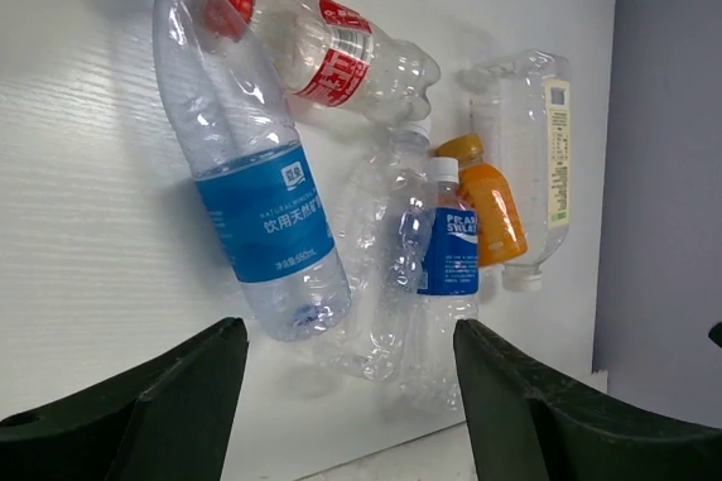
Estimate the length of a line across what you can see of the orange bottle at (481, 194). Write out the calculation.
True span ≈ 11.6 cm
Edges: (459, 136), (507, 259)
Apparent span = √((507 − 459)² + (259 − 136)²) = 132 px
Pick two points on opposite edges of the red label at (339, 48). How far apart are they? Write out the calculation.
True span ≈ 6.0 cm
Edges: (327, 105), (348, 9)
Apparent span = √((348 − 327)² + (105 − 9)²) = 98 px
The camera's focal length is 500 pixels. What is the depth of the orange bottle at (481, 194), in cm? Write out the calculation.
Distance from the camera = focal length × true span / apparent span = 500 × 11.6 / 132 = 43.9 cm
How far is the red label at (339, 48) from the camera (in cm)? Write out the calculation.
Distance from the camera = focal length × true span / apparent span = 500 × 6.0 / 98 = 30.6 cm
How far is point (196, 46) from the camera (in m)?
0.248
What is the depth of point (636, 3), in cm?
81.7
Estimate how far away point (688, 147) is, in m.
0.763
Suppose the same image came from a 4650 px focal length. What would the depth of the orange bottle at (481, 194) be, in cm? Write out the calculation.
Distance from the camera = focal length × true span / apparent span = 4650 × 11.6 / 132 = 408.6 cm
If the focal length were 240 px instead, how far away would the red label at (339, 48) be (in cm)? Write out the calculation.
Distance from the camera = focal length × true span / apparent span = 240 × 6.0 / 98 = 14.7 cm
